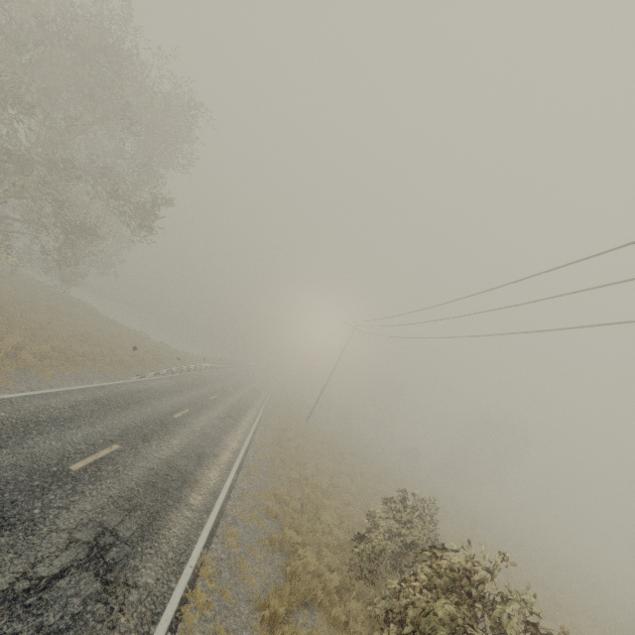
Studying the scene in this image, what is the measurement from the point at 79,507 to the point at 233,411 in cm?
1596

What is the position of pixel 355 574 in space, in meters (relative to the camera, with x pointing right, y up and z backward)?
(1.24, -8.39, -10.34)

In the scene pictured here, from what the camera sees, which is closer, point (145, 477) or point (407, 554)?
point (145, 477)

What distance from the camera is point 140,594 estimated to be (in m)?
5.62

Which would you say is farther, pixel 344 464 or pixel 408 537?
pixel 344 464

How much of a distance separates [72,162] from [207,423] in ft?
48.1

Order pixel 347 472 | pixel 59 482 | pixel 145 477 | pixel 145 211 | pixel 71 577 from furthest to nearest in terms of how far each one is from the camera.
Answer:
1. pixel 347 472
2. pixel 145 211
3. pixel 145 477
4. pixel 59 482
5. pixel 71 577

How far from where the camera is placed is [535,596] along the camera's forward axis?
6.59m

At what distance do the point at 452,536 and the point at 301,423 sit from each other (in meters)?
15.9

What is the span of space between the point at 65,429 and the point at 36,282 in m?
33.6

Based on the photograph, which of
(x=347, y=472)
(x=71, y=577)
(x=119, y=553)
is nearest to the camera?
(x=71, y=577)

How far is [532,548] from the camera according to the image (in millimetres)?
29078

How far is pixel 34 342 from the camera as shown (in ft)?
52.8

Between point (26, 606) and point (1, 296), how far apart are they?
78.6 ft

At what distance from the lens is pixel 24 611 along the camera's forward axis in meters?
4.43

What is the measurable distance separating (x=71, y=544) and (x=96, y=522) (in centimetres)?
79

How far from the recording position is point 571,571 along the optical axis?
27.8m

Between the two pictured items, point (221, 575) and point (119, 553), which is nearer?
point (119, 553)

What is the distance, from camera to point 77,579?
526cm
